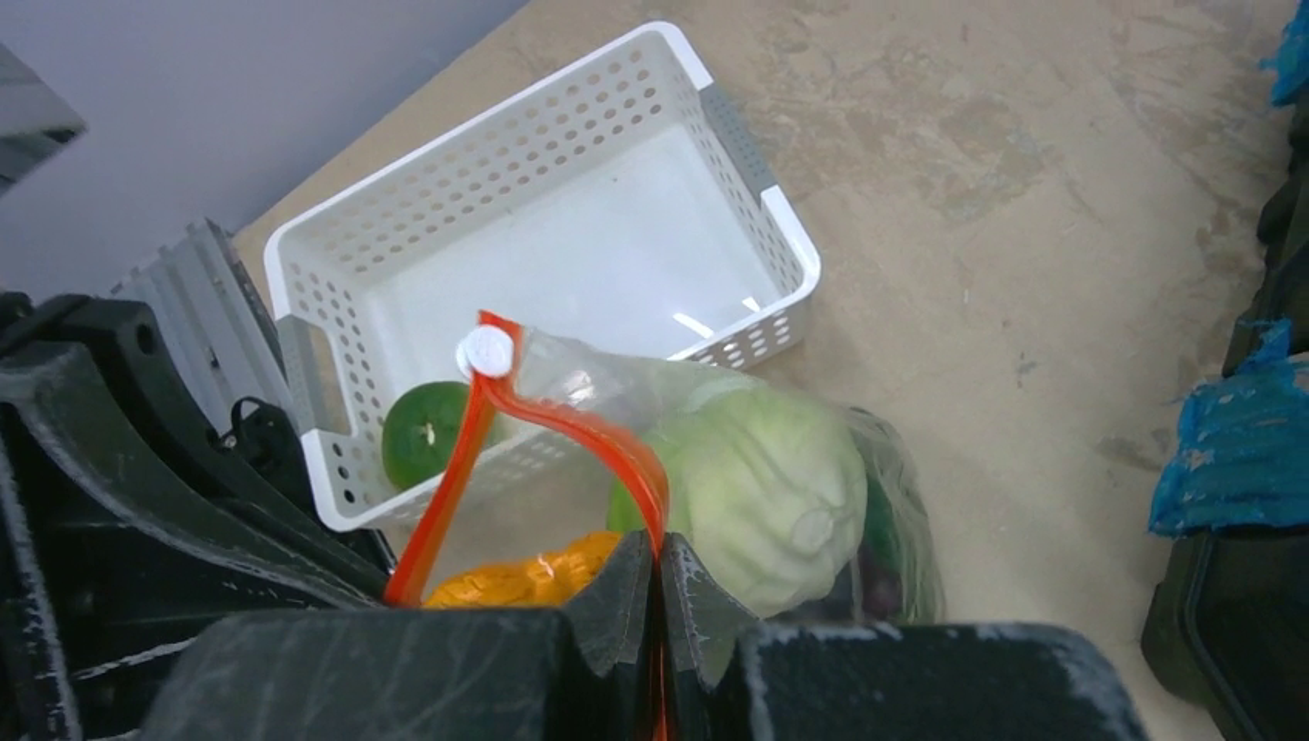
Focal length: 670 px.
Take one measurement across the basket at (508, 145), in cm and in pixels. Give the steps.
True size ≈ 30.3 cm
Edge pixels: (292, 411), (762, 161)
Size in the image = √((762 - 292)² + (411 - 161)²) = 532 px
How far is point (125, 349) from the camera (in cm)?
15.5
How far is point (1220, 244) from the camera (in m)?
0.373
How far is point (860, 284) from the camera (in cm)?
41.5
